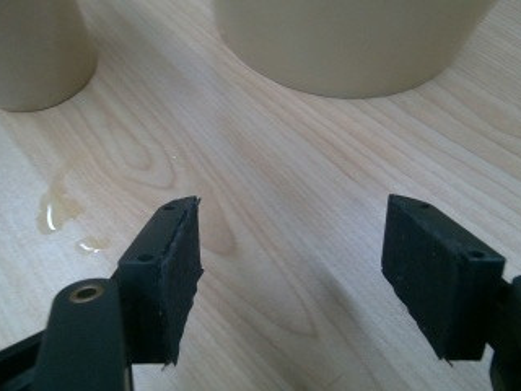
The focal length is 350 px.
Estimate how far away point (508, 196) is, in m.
0.142
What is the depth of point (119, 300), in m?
0.067
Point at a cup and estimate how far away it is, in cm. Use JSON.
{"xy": [337, 48], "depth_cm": 13.6}
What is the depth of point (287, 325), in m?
0.120
